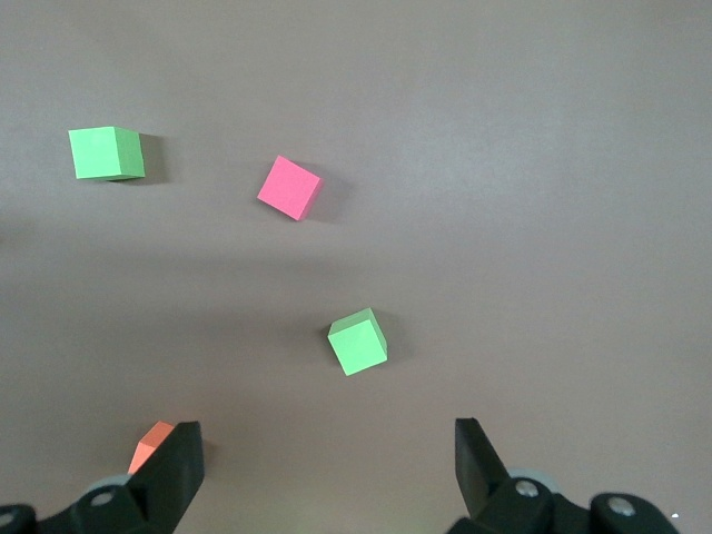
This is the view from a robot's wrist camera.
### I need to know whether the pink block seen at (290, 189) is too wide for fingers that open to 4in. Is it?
no

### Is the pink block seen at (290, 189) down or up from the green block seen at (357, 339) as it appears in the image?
up

